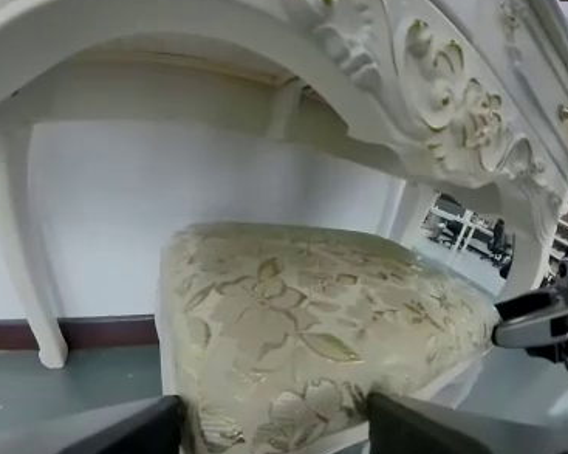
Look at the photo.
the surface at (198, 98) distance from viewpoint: 41.8 cm.
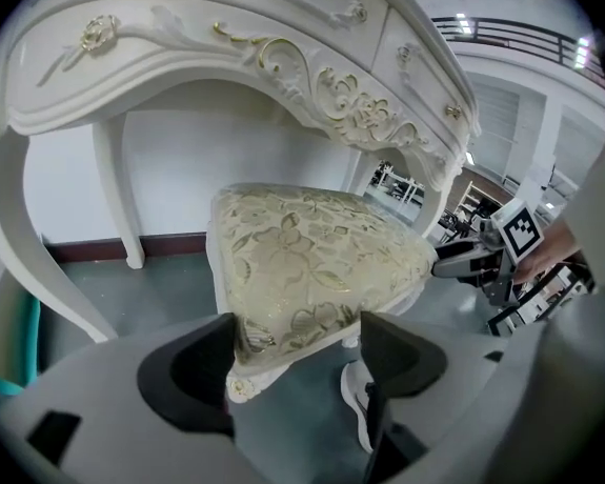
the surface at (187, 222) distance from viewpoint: 53.8 cm.
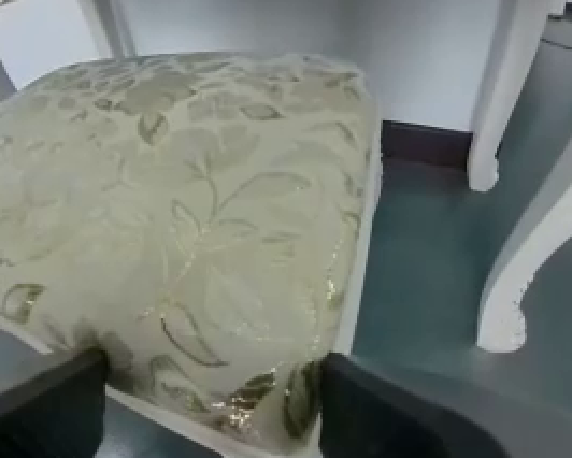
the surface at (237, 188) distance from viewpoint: 11.1 cm.
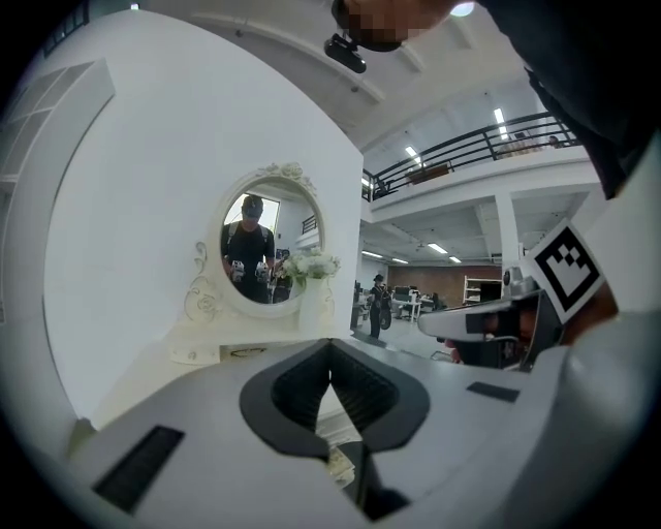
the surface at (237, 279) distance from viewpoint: 53.4 cm.
